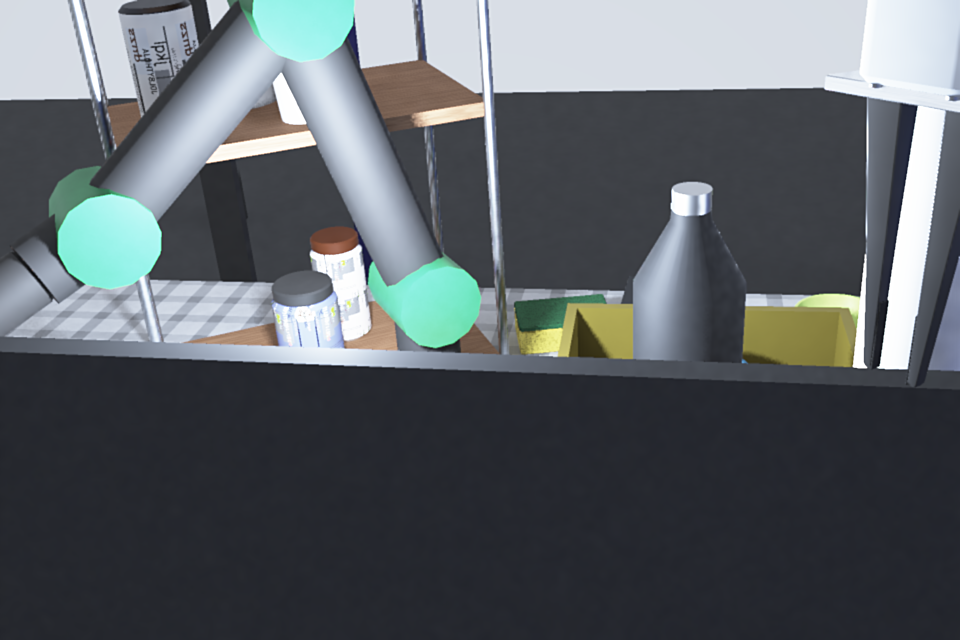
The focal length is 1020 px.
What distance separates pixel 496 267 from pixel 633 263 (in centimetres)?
249.6

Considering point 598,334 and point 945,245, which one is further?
point 598,334

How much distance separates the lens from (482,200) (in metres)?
4.192

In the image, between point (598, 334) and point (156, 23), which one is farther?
point (598, 334)

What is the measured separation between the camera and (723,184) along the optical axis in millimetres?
4175

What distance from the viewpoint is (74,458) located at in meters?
0.688

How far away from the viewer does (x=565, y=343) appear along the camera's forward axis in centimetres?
106.2

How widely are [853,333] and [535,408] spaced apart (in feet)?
1.844

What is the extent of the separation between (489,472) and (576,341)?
52.0 centimetres

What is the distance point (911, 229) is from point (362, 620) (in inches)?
17.53

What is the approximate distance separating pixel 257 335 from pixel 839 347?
0.676 meters

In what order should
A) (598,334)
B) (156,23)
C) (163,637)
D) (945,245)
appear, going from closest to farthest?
(945,245), (163,637), (156,23), (598,334)

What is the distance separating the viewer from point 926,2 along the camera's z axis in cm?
36.6

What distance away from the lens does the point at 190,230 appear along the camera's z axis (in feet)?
13.467

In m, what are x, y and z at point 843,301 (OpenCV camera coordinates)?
(0.430, -0.022, 1.211)

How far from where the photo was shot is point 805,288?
3287 millimetres

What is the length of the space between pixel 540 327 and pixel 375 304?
0.244 m

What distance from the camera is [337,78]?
0.848 metres

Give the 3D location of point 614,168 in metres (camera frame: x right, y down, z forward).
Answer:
(0.582, -0.656, 4.436)

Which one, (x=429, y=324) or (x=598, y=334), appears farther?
(x=598, y=334)

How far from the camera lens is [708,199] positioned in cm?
76.6

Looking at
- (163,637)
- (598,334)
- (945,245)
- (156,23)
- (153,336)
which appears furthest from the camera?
(598,334)

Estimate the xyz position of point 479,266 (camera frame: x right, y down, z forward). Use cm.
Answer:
(-0.2, -18.8, 360.7)
